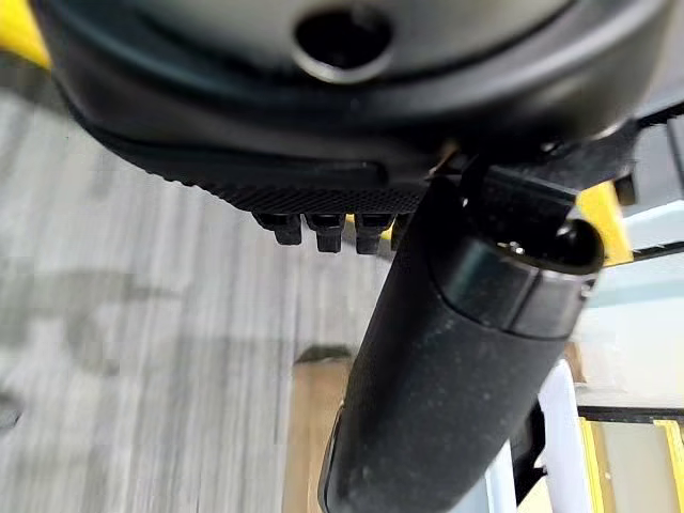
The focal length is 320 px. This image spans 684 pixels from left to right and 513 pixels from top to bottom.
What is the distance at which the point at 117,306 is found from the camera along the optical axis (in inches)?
21.95

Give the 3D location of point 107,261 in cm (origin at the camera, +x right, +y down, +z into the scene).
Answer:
(-42.7, -1.4, 55.9)

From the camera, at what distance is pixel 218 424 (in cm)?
62.7

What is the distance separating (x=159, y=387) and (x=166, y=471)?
0.463 ft

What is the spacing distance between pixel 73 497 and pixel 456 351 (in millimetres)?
678

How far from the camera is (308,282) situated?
852 millimetres

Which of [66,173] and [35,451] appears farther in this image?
[66,173]

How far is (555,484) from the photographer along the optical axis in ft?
2.14

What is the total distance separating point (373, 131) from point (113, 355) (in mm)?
659

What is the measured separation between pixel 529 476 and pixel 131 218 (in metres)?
0.78

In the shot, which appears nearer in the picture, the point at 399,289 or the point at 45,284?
the point at 399,289

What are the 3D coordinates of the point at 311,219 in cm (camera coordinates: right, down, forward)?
(-2.1, -2.3, 15.0)

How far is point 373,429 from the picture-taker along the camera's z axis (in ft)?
0.25

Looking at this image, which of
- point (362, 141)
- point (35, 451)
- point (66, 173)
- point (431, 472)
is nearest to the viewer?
point (362, 141)

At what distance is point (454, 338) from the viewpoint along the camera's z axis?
6.3 centimetres

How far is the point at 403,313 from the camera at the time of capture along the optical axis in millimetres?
68

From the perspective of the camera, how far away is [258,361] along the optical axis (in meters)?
0.71

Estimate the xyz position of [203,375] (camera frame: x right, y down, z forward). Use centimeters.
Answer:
(-29.5, 20.5, 62.8)

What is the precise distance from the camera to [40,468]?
454 mm

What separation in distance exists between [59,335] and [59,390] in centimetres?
8.3

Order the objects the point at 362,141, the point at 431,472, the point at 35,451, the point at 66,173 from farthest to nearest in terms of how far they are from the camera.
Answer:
the point at 66,173, the point at 35,451, the point at 431,472, the point at 362,141

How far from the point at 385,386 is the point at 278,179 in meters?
0.05
